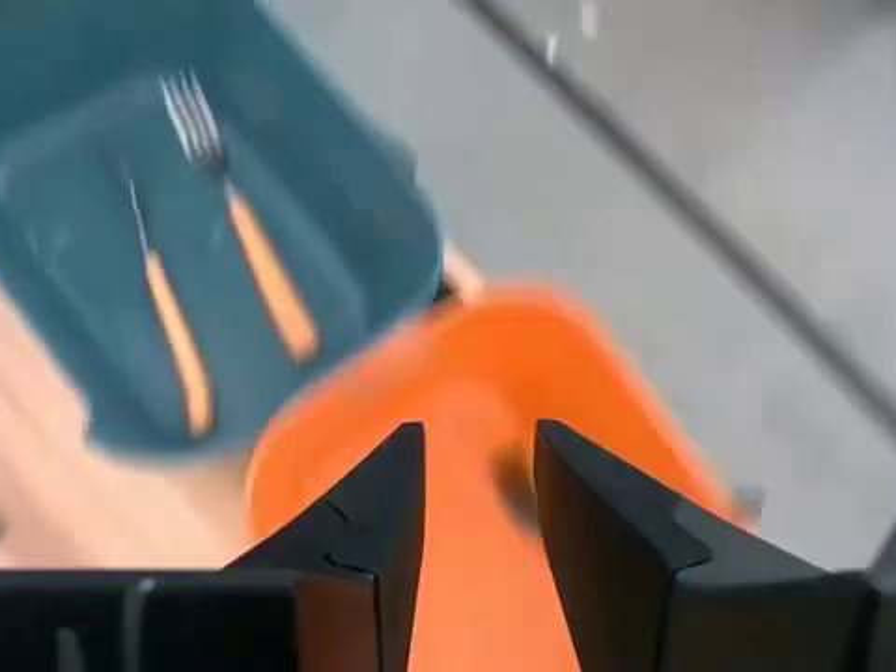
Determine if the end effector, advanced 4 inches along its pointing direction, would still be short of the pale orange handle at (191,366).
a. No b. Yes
b

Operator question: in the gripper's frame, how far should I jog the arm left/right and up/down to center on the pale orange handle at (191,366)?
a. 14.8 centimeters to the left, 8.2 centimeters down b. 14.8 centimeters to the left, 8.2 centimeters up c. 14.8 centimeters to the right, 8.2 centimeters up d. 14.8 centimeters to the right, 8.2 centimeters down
a

